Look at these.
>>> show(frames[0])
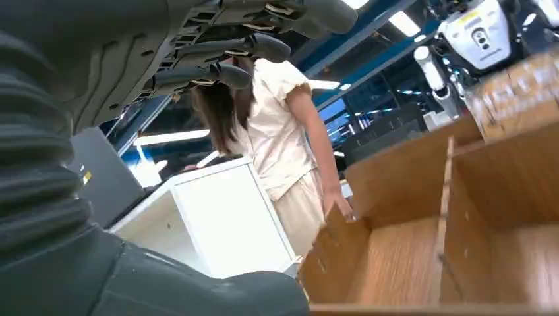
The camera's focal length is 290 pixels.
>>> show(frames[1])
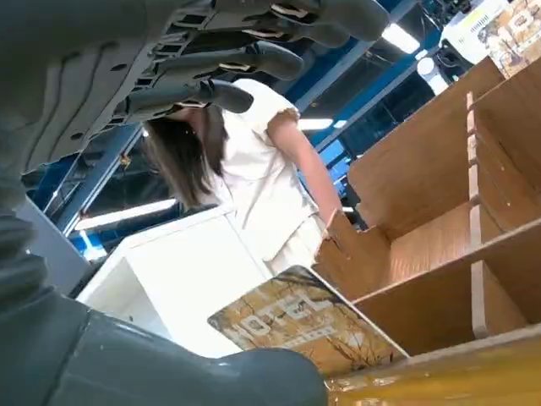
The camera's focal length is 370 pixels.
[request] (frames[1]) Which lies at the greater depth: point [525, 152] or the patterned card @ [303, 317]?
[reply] Point [525, 152] sits farther back.
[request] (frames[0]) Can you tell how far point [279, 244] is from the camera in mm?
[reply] Around 591 millimetres.
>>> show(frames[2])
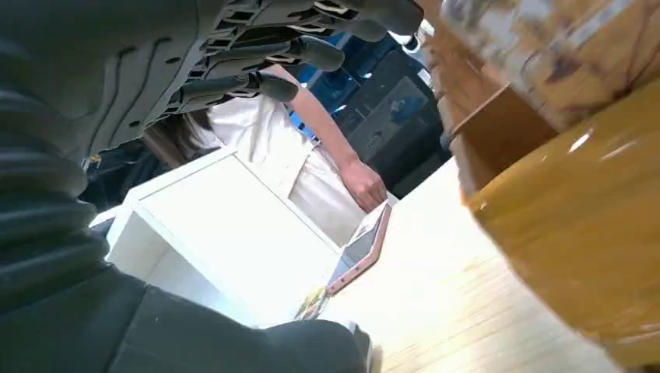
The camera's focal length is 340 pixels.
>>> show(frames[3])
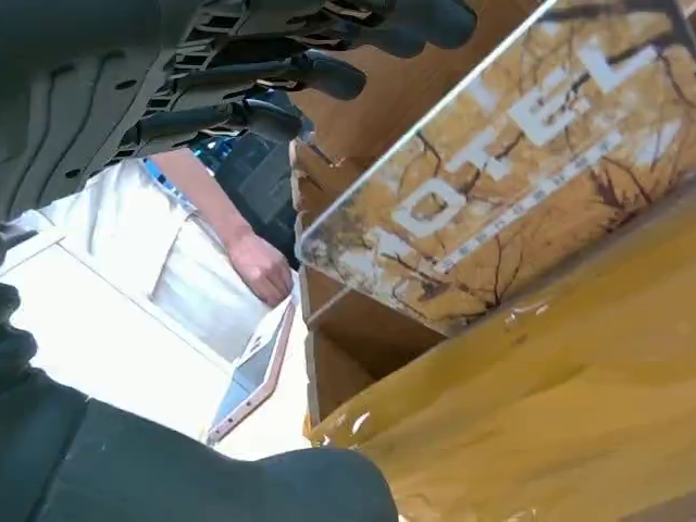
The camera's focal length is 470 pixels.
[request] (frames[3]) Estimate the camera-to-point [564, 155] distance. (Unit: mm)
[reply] About 72 millimetres.
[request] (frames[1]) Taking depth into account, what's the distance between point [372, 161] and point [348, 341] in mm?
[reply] 144 millimetres or so.
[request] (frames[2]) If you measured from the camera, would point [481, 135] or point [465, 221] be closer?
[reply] Closer: point [481, 135]
